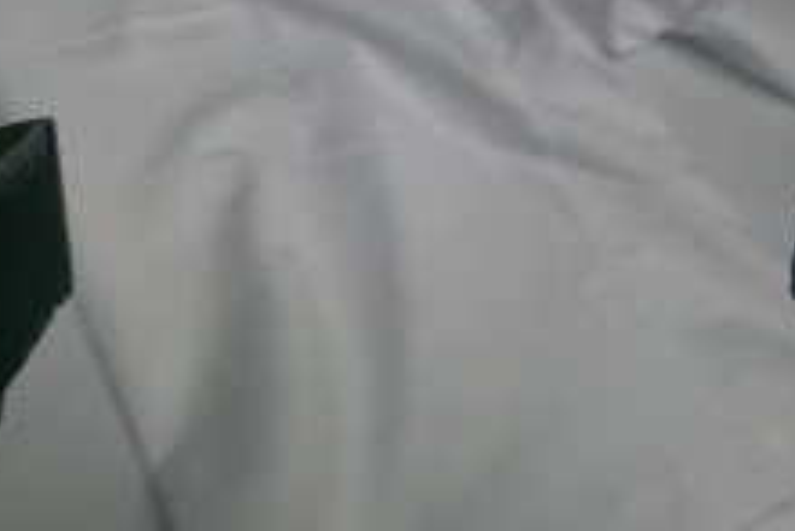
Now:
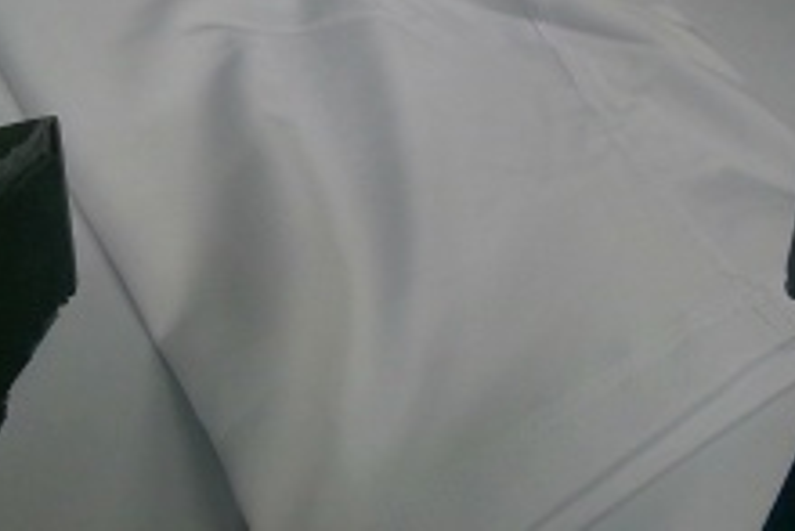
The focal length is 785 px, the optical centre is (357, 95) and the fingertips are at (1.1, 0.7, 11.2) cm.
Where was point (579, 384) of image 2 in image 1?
out of view
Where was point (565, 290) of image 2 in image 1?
[559, 437]
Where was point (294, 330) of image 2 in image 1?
[286, 465]
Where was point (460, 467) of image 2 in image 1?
out of view
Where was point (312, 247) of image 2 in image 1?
[309, 380]
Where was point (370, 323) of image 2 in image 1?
[361, 462]
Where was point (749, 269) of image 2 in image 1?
[748, 422]
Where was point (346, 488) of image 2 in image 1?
out of view
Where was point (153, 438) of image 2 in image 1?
out of view
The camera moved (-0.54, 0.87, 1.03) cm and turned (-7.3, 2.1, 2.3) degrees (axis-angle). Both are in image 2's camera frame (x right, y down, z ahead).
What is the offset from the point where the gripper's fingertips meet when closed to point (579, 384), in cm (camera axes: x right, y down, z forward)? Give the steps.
Match in image 1: out of view, so can't triangulate
Depth ≈ 16.3 cm
Right of the camera = (x - centre x) × depth / focal length = (579 - 357) × 16.3 / 785 = 4.6 cm
Down from the camera = (y - centre y) × depth / focal length = (384 - 95) × 16.3 / 785 = 6.0 cm
From the fingertips = (right, down, depth) - fingertips = (4.6, 6.0, 16.3) - (1.1, 0.7, 11.2) = (3.5, 5.3, 5.1) cm
Would closing now pinch that exact spot? no
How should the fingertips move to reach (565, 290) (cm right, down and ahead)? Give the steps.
Match in image 1: (559, 437)
Lens distortion: small
Corrected for the turn = (559, 437) rotated by (7.3, -2.1, -2.3) degrees = (531, 314)
Parallax in x = 531 - 565 = -34 px
Pixels from centre = 531 - 357 = 174 px
Depth = (focal length × move right - pixels from centre × move ahead) / parallax = (785 × (-0.54) - 174 × 1.03) / (-34) = (-423.9 - 179.22) / (-34) = -603.12 / (-34) = 17.7 cm
Right of the camera = (x - centre x) × depth / focal length = (565 - 357) × 17.7 / 785 = 4.7 cm
Down from the camera = (y - centre y) × depth / focal length = (290 - 95) × 17.7 / 785 = 4.4 cm
From the fingertips = (right, down, depth) - fingertips = (4.7, 4.4, 17.7) - (1.1, 0.7, 11.2) = (3.6, 3.7, 6.5) cm
Would closing now pinch that exact spot? no
